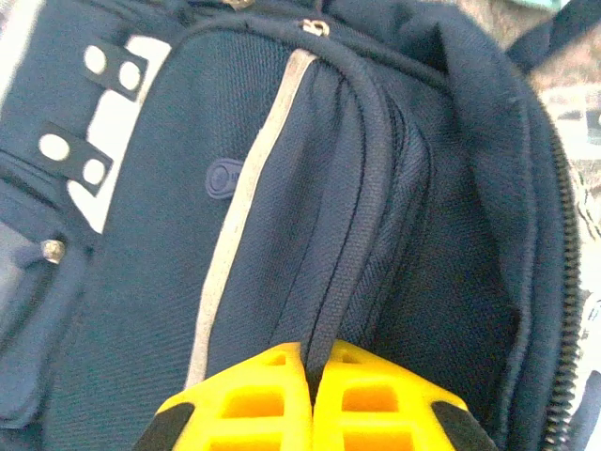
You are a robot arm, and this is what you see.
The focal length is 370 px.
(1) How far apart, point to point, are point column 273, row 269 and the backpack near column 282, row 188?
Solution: Roughly 2.3 centimetres in a straight line.
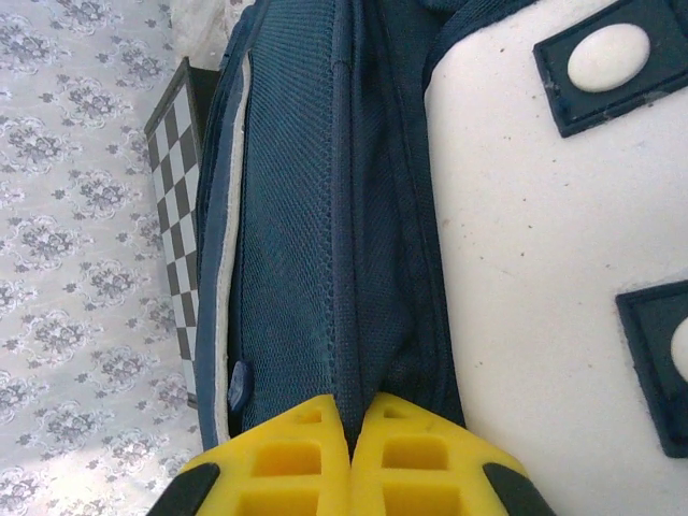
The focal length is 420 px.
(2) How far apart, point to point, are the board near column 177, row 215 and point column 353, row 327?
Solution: Roughly 43.8 centimetres in a straight line.
